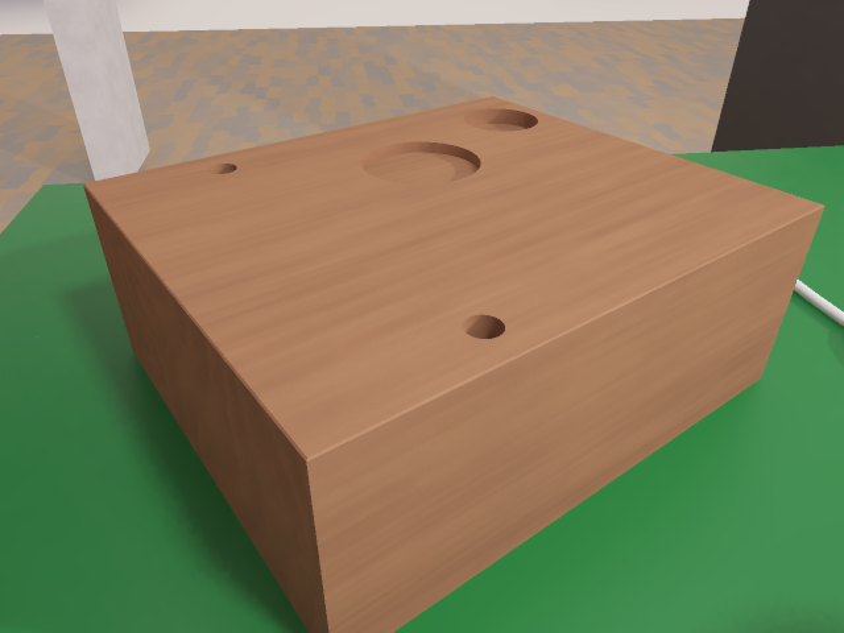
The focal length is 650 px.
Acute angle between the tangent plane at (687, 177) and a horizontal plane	0°
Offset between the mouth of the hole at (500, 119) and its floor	0.8 cm
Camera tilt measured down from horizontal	34°
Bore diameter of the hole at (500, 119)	3.6 cm
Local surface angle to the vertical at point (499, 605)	90°
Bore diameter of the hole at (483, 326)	1.1 cm
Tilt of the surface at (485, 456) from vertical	0°
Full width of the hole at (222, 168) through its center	1.1 cm
